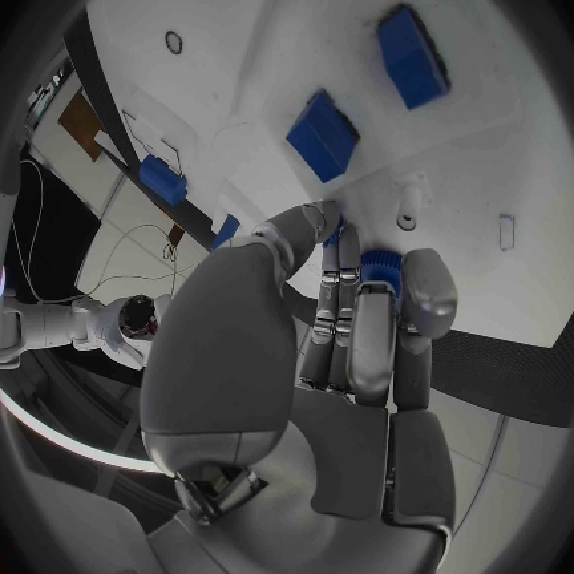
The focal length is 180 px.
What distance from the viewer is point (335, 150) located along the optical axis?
53mm

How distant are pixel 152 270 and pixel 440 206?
1.628 m

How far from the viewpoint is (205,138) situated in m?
0.113

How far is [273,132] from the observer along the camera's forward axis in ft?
0.250

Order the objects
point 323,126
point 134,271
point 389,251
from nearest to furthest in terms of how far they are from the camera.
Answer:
point 323,126, point 389,251, point 134,271

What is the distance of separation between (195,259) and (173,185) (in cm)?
147.6

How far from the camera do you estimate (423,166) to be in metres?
0.055

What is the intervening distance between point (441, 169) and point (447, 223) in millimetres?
27

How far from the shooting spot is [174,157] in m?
0.118

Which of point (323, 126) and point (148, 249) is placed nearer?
point (323, 126)

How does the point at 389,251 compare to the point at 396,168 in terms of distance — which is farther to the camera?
the point at 389,251

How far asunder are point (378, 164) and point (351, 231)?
2.37 inches

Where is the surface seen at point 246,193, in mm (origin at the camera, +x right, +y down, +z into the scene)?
(-37, -68, 153)

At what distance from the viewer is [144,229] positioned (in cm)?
111.2

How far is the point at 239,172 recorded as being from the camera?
13.0 centimetres

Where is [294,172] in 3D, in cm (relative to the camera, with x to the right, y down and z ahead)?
(0.4, -5.3, 9.6)

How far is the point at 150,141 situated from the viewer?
4.51 inches
